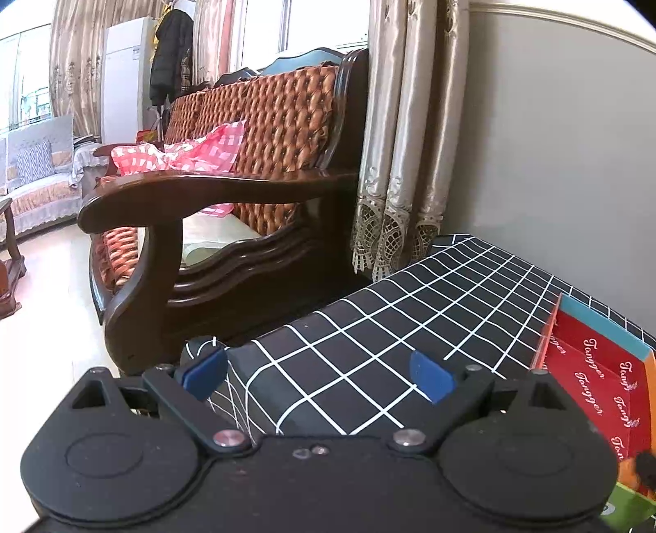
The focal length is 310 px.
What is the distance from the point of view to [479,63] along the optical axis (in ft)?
1.549

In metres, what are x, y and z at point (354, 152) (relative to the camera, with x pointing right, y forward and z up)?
(0.078, 0.679, 0.298)

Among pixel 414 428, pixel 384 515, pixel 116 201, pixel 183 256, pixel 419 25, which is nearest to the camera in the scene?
pixel 384 515

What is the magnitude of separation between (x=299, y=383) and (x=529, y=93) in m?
0.651

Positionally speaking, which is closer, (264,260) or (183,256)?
(183,256)

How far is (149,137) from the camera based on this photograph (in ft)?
5.718

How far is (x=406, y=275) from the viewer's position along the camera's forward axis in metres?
0.414

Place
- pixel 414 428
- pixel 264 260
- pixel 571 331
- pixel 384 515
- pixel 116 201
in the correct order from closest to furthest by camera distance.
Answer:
pixel 384 515
pixel 414 428
pixel 571 331
pixel 116 201
pixel 264 260

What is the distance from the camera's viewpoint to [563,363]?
263 millimetres

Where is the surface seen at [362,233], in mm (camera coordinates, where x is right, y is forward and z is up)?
(87, 657, 98)

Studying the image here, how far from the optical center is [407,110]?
1.614 feet

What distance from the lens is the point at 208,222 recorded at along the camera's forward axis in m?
0.769

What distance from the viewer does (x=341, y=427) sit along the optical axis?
0.680 feet

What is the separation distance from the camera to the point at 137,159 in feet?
3.190

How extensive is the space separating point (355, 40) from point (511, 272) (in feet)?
2.822

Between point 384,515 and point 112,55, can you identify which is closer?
point 384,515

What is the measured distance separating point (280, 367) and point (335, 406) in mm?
60

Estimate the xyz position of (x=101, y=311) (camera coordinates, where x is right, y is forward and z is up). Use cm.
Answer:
(-45.1, 50.5, -6.7)

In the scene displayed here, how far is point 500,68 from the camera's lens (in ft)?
1.450

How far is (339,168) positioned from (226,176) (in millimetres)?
301

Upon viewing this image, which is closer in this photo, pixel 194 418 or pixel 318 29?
pixel 194 418

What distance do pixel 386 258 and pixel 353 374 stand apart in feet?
1.331

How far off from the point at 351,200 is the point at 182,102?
56.94 inches
